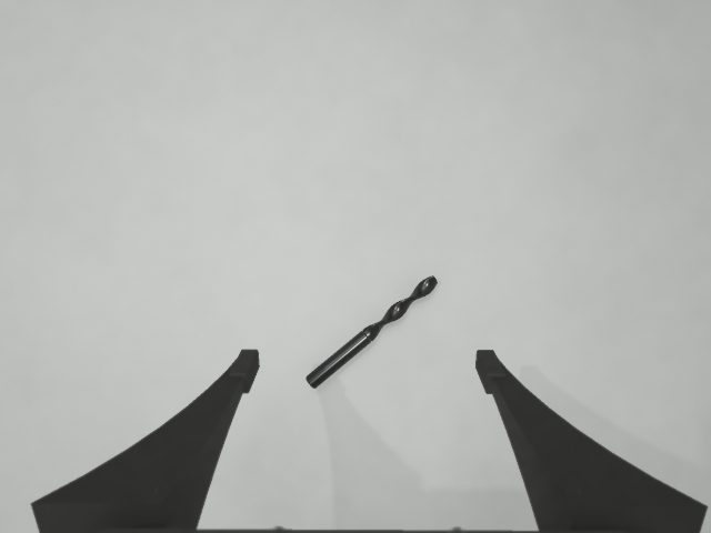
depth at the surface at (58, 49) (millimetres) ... 218
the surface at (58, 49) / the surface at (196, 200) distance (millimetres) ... 93
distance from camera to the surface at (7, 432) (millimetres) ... 207
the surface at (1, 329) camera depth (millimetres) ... 209
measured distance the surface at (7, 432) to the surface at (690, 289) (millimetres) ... 323
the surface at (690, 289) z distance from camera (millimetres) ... 232
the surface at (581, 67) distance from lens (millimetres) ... 235
